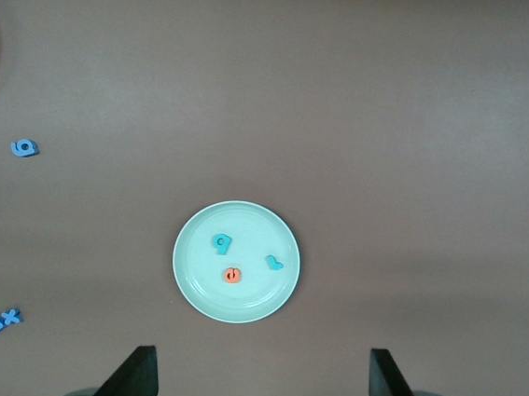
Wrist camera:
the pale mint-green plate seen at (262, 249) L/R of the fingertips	Left
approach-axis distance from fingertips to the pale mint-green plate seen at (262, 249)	42.0cm
